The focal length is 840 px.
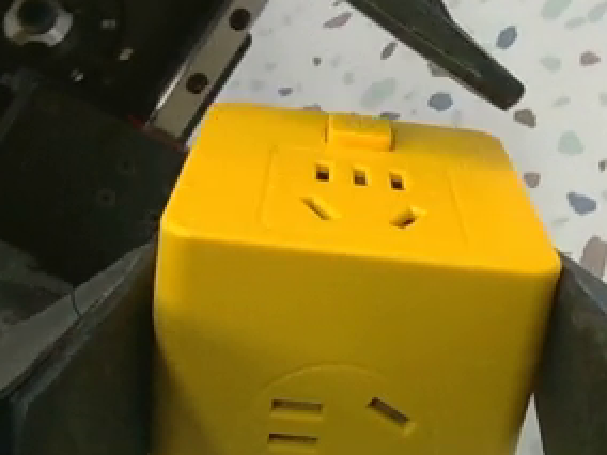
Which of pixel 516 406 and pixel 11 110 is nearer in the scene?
pixel 516 406

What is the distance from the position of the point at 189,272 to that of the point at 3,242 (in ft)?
0.34

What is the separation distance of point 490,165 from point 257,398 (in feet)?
0.19

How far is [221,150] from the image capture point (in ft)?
0.46

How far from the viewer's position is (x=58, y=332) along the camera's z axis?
0.11 m

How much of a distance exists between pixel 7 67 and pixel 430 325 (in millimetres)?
127

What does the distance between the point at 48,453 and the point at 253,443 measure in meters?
0.04

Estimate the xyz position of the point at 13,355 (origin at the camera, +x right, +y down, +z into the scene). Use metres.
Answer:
(-0.033, 0.014, 0.099)

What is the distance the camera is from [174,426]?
131 mm

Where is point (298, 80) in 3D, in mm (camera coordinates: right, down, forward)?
(-3, -93, 527)

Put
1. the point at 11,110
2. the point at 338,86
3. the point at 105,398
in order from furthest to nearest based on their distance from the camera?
the point at 338,86 > the point at 11,110 > the point at 105,398

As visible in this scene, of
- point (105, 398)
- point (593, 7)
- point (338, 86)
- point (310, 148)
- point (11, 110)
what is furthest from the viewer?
point (338, 86)

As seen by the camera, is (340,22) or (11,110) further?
(340,22)

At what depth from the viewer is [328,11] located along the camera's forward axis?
54.8 cm

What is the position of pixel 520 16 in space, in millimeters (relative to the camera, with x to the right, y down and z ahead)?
(121, -118, 455)

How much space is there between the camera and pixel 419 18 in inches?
5.74

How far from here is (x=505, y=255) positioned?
120mm

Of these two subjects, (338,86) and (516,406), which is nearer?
(516,406)

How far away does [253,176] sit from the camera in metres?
0.13

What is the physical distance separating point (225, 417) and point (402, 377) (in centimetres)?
2.7

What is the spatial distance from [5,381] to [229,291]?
37 mm

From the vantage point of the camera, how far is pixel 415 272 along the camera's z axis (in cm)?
11.6

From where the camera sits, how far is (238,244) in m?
0.12
